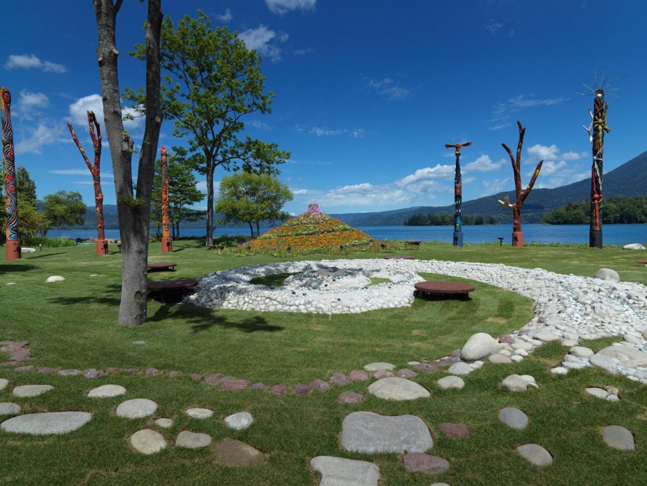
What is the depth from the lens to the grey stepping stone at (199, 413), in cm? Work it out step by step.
Edge pixels: (185, 411), (212, 414)
Real size across the view ~ 28.1 cm
Size in pixels = sqrt((212 - 185)**2 + (414 - 411)**2) = 27 px
Focal length ~ 340 px
Depth = focal length * real size / size in pixels = 340 * 28.1 / 27 = 353.9 cm
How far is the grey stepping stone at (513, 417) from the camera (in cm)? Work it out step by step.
Edge pixels: (500, 410), (527, 426)
Real size across the view ~ 30.7 cm
Size in pixels = sqrt((527 - 500)**2 + (426 - 410)**2) = 31 px
Depth = focal length * real size / size in pixels = 340 * 30.7 / 31 = 336.7 cm
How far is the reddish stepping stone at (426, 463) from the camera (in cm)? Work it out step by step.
Edge pixels: (403, 461), (449, 465)
Real size across the view ~ 38.2 cm
Size in pixels = sqrt((449 - 403)**2 + (465 - 461)**2) = 46 px
Depth = focal length * real size / size in pixels = 340 * 38.2 / 46 = 282.3 cm
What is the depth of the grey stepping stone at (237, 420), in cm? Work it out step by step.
Edge pixels: (226, 424), (253, 417)
Real size across the view ~ 27.6 cm
Size in pixels = sqrt((253 - 226)**2 + (424 - 417)**2) = 28 px
Depth = focal length * real size / size in pixels = 340 * 27.6 / 28 = 335.1 cm
